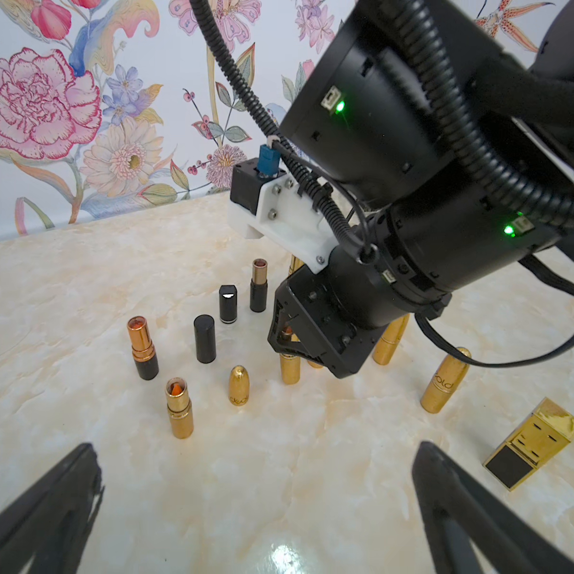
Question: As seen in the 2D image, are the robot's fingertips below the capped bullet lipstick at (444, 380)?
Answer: Yes.

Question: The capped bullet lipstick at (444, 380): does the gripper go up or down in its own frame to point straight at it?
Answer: It's down.

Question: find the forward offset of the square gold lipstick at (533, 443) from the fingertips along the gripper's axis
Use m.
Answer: 0.093 m ahead.

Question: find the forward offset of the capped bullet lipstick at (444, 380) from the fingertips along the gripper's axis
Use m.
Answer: 0.147 m ahead.

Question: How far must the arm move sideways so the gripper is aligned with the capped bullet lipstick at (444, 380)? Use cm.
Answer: 16.0 cm right, more or less.

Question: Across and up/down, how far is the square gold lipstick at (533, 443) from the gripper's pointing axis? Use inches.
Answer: Shift 7.7 in right and 4.5 in down.

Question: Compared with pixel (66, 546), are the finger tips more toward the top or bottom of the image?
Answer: The finger tips are closer to the top edge than pixel (66, 546).

